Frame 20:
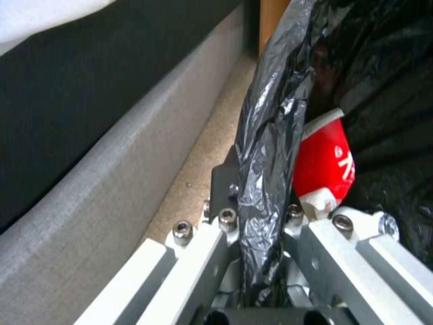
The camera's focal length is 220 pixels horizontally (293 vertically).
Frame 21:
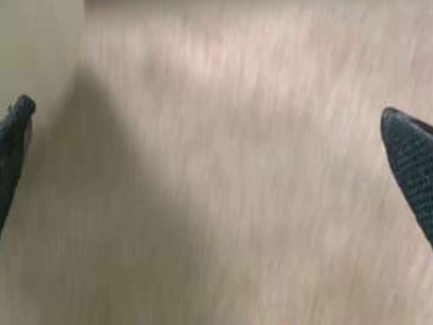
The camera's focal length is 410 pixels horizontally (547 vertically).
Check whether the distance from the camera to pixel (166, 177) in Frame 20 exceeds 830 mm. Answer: No.
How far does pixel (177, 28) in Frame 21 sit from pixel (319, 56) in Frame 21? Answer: The vector from pixel (319, 56) in Frame 21 to pixel (177, 28) in Frame 21 has a length of 163 mm.
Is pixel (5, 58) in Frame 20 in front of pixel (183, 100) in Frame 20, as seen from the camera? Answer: Yes.
